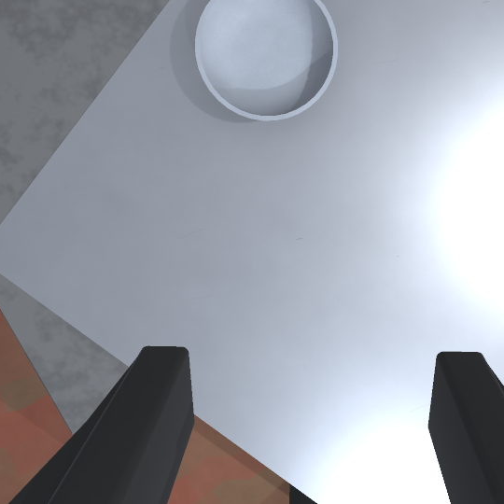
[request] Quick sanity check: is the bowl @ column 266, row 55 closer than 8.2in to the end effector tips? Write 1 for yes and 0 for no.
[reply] 0
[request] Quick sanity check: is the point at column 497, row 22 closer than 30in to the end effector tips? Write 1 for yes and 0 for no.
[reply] 1
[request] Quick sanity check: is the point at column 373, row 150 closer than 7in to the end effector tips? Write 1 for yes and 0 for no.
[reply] 0
